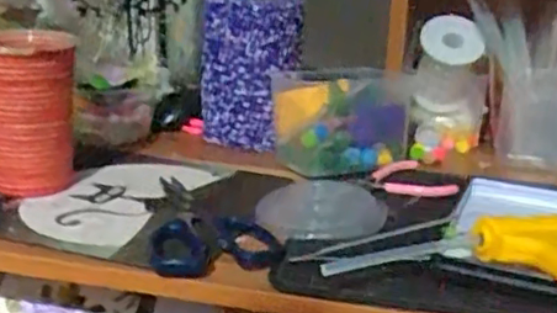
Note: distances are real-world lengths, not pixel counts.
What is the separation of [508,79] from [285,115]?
23.4cm

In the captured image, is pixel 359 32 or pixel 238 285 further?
pixel 359 32

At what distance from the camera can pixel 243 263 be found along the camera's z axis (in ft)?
1.638

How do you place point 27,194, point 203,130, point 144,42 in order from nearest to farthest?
point 27,194 < point 203,130 < point 144,42

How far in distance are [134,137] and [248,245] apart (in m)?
0.271

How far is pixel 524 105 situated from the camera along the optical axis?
74.7 centimetres

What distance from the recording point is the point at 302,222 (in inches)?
21.37

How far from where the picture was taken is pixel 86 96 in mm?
734

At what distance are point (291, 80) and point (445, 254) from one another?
298 millimetres

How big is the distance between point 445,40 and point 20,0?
0.502 metres

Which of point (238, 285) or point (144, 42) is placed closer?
point (238, 285)

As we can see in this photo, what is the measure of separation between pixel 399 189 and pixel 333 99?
0.357 feet

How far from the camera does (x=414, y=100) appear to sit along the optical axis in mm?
777

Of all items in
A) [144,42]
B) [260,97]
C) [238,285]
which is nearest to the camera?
[238,285]

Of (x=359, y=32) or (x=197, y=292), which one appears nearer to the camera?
(x=197, y=292)

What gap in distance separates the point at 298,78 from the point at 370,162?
0.375 feet

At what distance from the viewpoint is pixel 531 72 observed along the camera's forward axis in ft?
2.363

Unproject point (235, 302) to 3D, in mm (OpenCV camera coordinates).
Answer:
(-28, 98, 475)

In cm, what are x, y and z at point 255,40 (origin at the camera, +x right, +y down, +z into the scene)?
(-2.1, -11.1, 70.8)

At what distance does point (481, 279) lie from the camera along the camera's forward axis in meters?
0.460

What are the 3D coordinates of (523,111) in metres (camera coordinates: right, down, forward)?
(0.260, -0.047, 0.752)

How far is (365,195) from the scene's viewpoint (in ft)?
1.947

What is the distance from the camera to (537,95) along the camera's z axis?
0.736m
